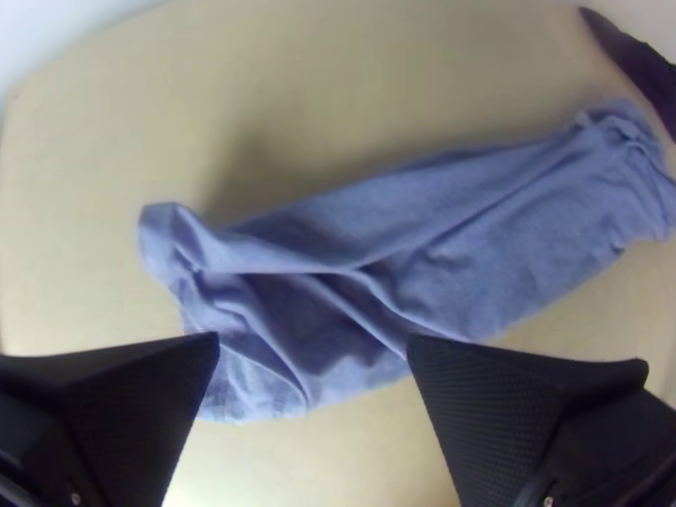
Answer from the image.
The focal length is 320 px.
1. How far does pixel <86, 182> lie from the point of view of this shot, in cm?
The depth is 21.1 cm.
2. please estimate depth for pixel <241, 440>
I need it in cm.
Around 19.0 cm.
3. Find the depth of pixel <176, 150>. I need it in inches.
Depth: 8.8 in.
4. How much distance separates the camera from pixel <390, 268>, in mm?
204 mm or so.
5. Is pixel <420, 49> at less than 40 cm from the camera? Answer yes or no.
yes
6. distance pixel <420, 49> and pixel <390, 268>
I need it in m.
About 0.234 m, straight-line.
